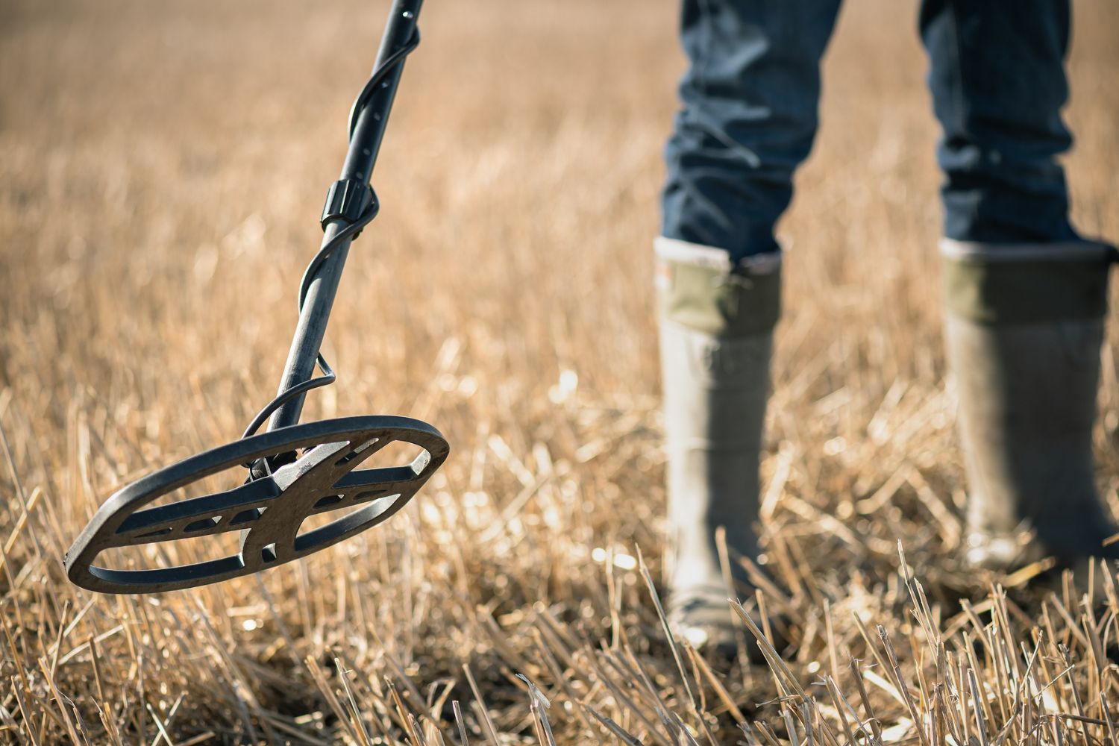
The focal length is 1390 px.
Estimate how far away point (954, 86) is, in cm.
136.6
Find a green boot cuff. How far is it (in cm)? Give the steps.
Position in the image: (718, 290)
Edges: (657, 273), (780, 306)
Size in the image = √((780 - 657)² + (306 - 273)²) = 127 px
Actual size ≈ 12.7 cm
Distance = focal length × actual size / size in the image = 1390 × 12.7 / 127 = 139.0 cm
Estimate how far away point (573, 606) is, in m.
1.450
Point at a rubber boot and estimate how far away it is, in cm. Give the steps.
Position in the image: (713, 423)
Edges: (706, 644), (716, 248)
Size in the image = √((716 - 706)² + (644 - 248)²) = 396 px
Actual size ≈ 40.0 cm
Distance = focal length × actual size / size in the image = 1390 × 40.0 / 396 = 140.4 cm
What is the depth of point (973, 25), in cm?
134.5
